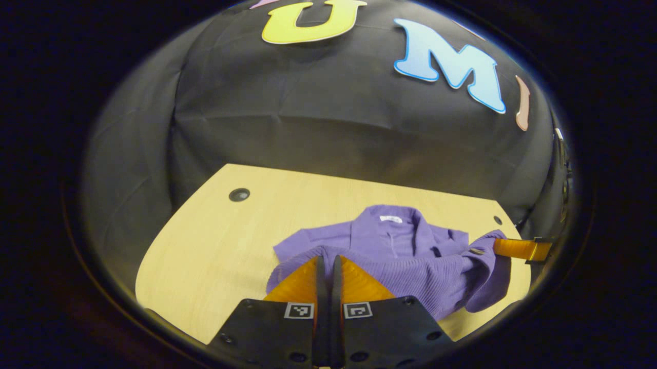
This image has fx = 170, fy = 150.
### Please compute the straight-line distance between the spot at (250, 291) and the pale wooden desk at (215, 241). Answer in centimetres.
13.9 cm

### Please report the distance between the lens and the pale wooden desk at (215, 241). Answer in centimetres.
25.6 cm

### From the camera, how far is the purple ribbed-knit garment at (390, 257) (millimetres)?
258 mm

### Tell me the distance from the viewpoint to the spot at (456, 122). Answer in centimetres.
31.8 cm

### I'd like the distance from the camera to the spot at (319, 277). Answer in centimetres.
10.3 cm

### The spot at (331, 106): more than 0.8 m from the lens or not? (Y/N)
N

